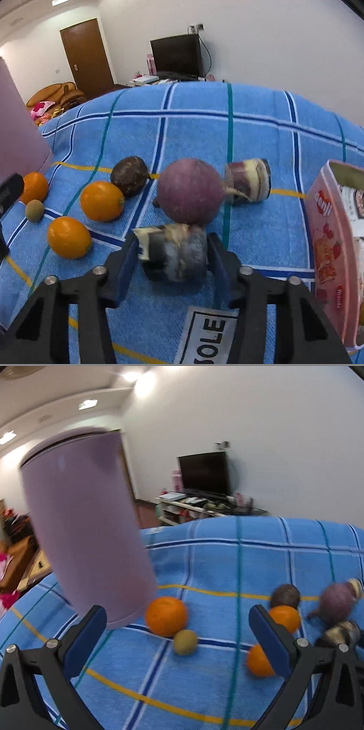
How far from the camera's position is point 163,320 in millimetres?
85

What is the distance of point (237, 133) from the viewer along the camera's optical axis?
0.17 meters

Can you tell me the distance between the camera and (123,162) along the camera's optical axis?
0.16m

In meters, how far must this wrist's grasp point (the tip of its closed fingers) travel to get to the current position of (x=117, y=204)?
0.06

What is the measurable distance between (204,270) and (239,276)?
0.03 meters

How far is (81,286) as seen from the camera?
0.181 ft

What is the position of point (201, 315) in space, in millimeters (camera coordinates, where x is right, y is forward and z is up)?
(14, 87, -86)

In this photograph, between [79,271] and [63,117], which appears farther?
[63,117]

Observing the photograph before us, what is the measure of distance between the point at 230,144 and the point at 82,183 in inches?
6.90

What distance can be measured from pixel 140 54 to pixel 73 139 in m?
2.75

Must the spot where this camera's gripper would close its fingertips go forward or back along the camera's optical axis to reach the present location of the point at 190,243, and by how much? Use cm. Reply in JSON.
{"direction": "back", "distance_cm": 3.3}

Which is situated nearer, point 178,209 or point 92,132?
point 178,209

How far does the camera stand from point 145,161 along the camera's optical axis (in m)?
0.19

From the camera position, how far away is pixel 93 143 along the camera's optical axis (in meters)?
0.21

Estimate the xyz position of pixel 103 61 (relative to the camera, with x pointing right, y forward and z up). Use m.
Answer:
(-1.779, 3.032, 2.910)

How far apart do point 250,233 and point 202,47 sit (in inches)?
67.32

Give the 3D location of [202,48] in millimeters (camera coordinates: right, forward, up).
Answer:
(212, 1248, 1251)

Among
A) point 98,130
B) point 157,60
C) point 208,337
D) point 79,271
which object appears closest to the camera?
point 208,337

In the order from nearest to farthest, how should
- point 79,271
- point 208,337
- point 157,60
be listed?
point 208,337 < point 79,271 < point 157,60

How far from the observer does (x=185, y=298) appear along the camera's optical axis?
0.10 meters

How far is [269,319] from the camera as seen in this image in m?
0.08

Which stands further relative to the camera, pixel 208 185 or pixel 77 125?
pixel 77 125

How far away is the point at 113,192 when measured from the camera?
0.14 m

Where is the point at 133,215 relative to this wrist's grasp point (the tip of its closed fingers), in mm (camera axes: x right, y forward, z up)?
(-36, 21, 15)

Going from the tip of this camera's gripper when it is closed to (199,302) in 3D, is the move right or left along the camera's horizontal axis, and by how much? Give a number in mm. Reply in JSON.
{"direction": "right", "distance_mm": 21}

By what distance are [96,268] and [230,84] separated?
0.789 ft

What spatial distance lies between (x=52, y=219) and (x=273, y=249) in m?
0.22
